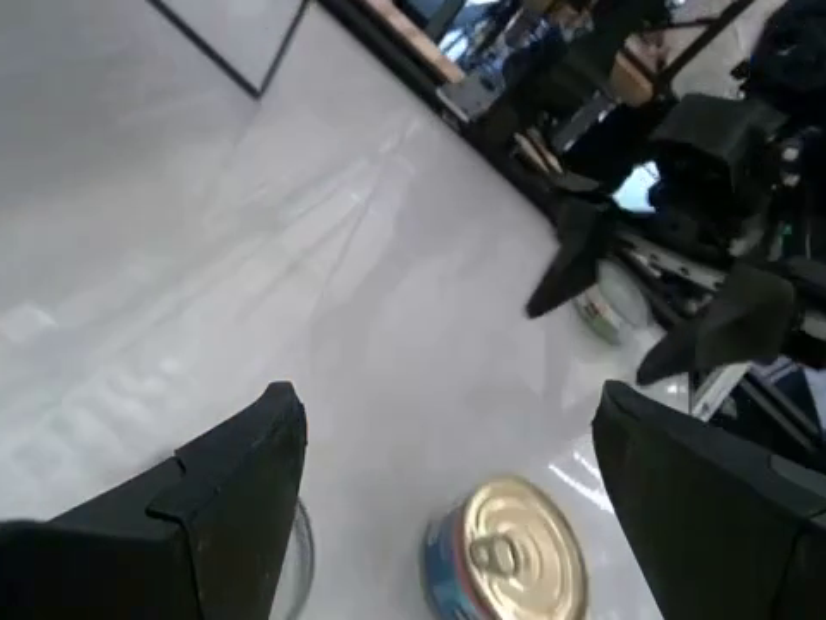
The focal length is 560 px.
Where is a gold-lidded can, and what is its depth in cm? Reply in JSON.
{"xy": [505, 570], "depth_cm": 28.5}
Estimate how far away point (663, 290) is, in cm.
72.7
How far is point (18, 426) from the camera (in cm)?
23.4
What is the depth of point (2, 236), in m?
0.28
